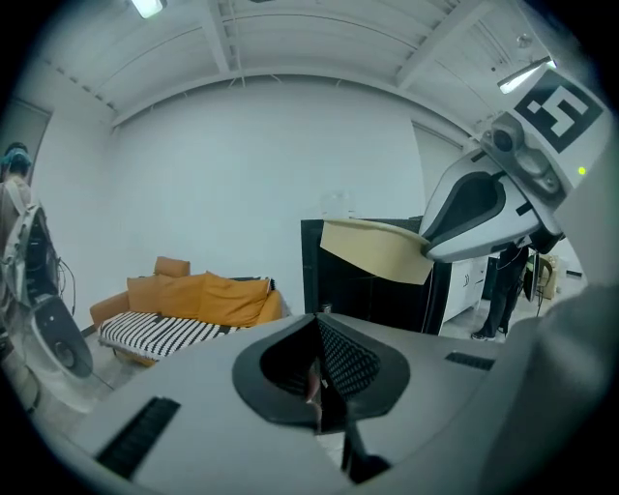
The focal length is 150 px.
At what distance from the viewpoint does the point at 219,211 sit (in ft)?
3.515

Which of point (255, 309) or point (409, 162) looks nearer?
point (255, 309)

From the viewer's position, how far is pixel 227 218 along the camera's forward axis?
1.089m

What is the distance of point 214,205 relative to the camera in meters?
1.059

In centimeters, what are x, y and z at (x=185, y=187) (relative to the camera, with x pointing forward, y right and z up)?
(99.5, -109.9, 51.3)

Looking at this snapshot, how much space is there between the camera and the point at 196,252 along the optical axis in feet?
3.515

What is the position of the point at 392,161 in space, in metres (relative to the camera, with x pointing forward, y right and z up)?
(1.255, 0.834, 0.855)

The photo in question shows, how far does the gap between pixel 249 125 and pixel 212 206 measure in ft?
2.615

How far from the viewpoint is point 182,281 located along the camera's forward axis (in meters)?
0.926

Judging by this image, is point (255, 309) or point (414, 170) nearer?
point (255, 309)

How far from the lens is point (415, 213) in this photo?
1.347 metres

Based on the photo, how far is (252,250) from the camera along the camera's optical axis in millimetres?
1144

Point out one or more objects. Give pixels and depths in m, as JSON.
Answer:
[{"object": "orange sofa", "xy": [208, 299], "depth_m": 0.894}]

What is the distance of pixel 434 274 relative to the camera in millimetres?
322

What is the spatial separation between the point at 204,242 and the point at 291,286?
2.755 ft

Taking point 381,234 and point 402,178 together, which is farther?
point 402,178

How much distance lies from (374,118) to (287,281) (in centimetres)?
188.3

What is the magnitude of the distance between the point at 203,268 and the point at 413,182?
7.342 feet
